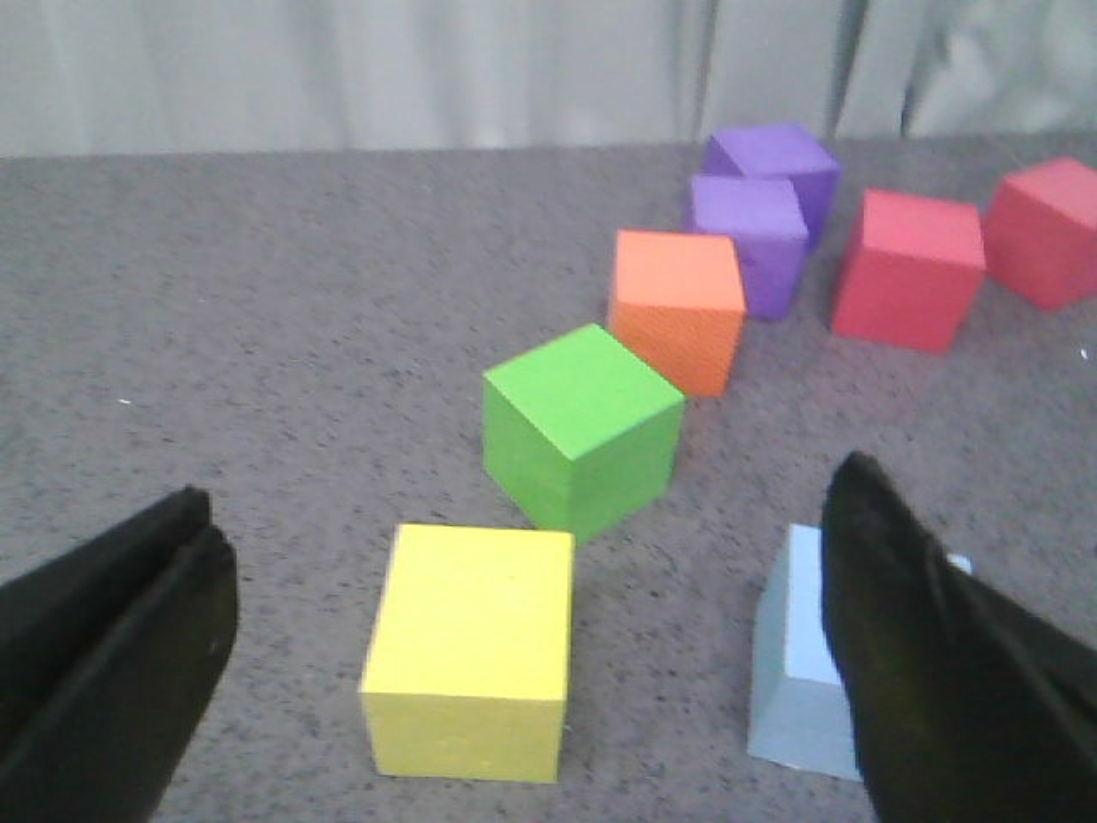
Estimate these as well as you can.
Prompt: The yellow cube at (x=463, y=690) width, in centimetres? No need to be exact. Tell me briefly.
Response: The yellow cube at (x=463, y=690) is roughly 6 centimetres across.

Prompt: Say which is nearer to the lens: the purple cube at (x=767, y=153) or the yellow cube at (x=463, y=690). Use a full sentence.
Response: Comparing how far the purple cube at (x=767, y=153) and the yellow cube at (x=463, y=690) are from the camera, the nearer is the yellow cube.

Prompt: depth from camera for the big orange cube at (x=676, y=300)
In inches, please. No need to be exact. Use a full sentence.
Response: The estimated depth of the big orange cube at (x=676, y=300) from the camera is 15 inches.

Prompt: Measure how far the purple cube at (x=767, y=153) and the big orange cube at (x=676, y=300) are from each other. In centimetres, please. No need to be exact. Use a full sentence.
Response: The Euclidean distance from the purple cube at (x=767, y=153) to the big orange cube at (x=676, y=300) measures 17 centimetres.

